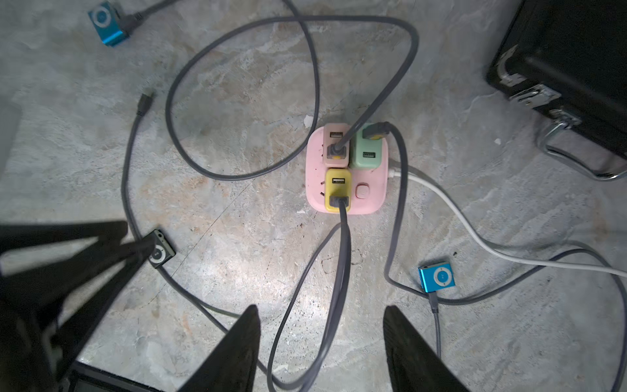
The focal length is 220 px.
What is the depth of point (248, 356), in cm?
8.4
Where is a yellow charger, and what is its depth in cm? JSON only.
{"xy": [338, 177], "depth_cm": 21.7}
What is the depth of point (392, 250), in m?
0.296
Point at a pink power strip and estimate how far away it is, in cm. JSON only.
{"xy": [369, 181], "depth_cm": 26.2}
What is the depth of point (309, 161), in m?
0.263
